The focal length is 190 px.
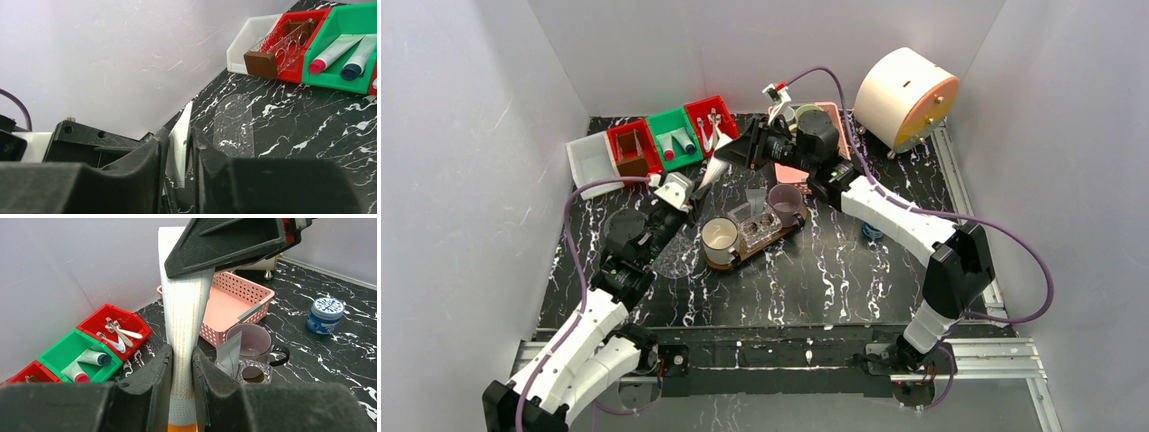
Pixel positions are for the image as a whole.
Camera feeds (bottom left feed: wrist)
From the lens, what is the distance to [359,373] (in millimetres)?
402

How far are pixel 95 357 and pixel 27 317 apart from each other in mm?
243

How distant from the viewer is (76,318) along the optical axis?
23.56 inches

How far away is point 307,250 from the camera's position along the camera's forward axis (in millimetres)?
738

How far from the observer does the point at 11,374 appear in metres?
0.568

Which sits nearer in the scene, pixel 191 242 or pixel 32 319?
pixel 191 242

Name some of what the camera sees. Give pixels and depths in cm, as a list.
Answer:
- toothpaste tube (184,315): 13.8 cm
- green bin (71,345): 54.1 cm

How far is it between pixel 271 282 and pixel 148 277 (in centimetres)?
43.0

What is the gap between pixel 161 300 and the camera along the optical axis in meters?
0.711

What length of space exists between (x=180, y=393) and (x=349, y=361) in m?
0.466

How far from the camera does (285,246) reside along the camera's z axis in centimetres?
13.7

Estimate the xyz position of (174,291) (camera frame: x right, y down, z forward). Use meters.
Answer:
(-0.008, -0.026, 0.140)

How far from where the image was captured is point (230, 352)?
0.989 ft

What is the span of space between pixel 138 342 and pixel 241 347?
0.269 meters

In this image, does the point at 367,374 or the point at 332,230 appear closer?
the point at 367,374

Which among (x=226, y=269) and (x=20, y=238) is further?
(x=20, y=238)

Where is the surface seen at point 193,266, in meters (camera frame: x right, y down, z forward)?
(0.006, -0.042, 0.135)

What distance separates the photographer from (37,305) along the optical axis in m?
0.523
